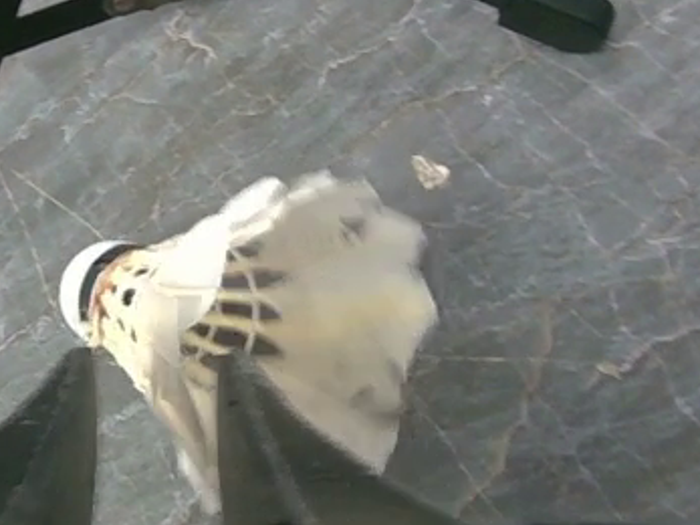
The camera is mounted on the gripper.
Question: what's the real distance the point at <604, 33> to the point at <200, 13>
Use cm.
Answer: Around 10.9 centimeters

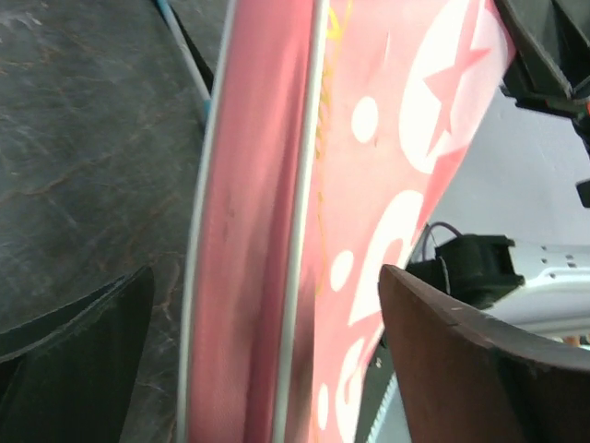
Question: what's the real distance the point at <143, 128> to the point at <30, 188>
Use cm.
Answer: Around 9.4 centimeters

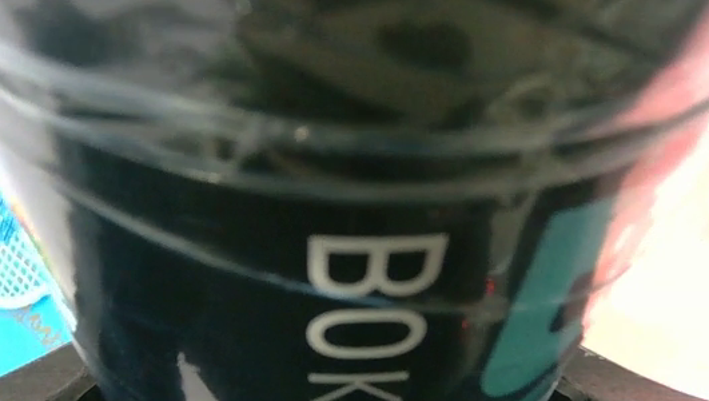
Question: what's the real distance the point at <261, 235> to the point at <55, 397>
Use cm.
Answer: Around 4.9 centimeters

